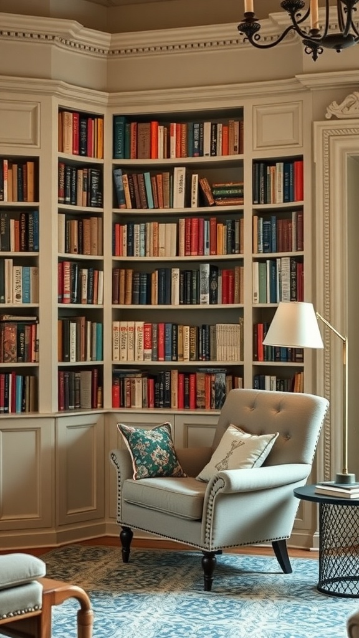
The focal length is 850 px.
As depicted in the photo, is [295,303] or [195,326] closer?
[295,303]

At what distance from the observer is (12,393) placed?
5.25 meters

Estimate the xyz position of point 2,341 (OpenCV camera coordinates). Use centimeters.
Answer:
(-109, 14, 529)

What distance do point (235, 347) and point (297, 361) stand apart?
0.43 m

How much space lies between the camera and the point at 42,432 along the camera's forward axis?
518 centimetres

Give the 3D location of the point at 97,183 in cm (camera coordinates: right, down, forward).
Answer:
(-54, -89, 557)

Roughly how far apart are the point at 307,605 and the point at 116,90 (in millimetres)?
3407

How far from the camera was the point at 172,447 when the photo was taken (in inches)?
195

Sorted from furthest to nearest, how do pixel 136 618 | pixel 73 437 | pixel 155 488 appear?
pixel 73 437 → pixel 155 488 → pixel 136 618

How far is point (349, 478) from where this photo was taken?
4301 millimetres

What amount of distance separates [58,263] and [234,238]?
113 centimetres

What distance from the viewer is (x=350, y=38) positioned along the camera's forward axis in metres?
2.79

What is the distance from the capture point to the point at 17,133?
17.2ft

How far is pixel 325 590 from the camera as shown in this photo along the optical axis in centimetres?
419

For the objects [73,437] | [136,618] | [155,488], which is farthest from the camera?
[73,437]

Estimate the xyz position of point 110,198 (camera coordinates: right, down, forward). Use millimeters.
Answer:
(-450, -788, 5574)

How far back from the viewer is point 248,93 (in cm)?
533

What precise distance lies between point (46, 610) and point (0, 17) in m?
3.59

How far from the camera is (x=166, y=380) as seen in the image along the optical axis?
5.55 m

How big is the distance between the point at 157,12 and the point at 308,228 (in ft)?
5.94

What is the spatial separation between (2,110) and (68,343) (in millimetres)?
1494

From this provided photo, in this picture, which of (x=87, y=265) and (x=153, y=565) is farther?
(x=87, y=265)

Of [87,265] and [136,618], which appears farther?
[87,265]
